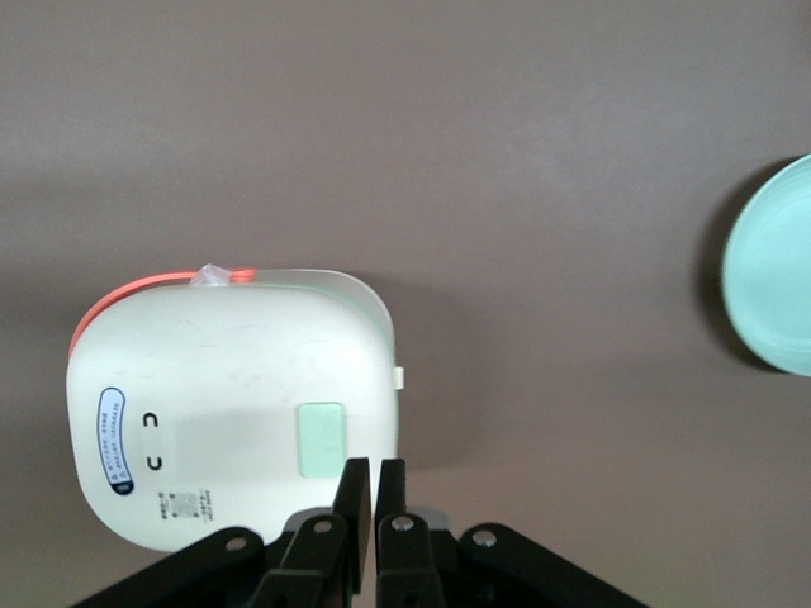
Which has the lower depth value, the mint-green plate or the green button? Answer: the green button
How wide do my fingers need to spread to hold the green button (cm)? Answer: about 2.4 cm
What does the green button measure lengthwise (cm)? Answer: about 4.3 cm
